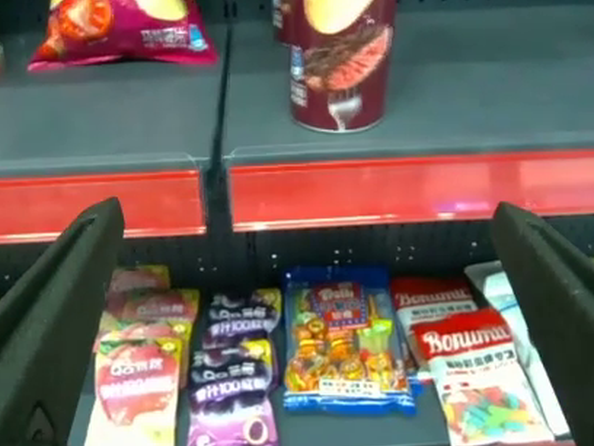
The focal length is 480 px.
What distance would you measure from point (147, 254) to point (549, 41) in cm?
56.5

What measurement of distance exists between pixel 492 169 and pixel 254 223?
0.484 ft

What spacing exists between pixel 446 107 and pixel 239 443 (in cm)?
43.1

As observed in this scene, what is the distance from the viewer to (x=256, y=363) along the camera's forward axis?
0.625 metres

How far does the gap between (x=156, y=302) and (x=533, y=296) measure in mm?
659

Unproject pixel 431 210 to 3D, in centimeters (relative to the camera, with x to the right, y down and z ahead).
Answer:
(8.3, -0.7, 29.9)

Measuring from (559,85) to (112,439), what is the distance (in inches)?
22.71

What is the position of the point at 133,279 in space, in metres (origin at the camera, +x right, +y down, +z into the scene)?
(-0.255, 0.088, 0.724)

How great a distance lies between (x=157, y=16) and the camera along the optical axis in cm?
40.3

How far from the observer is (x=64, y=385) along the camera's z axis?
8.8 cm

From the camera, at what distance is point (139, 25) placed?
40.5 cm

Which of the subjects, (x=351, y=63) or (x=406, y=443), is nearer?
(x=351, y=63)

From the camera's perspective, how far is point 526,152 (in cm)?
29.1

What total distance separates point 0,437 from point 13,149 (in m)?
0.289

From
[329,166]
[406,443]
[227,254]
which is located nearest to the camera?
[329,166]

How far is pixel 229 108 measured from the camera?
0.351 m

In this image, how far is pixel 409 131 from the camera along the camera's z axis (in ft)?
1.016

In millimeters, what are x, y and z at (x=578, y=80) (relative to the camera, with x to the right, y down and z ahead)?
(210, -106, 366)

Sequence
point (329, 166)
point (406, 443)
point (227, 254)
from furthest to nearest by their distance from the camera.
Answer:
point (227, 254)
point (406, 443)
point (329, 166)

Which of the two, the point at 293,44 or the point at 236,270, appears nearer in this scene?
the point at 293,44

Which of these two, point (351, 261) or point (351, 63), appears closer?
point (351, 63)

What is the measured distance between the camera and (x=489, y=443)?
559mm

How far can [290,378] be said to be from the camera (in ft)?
1.937
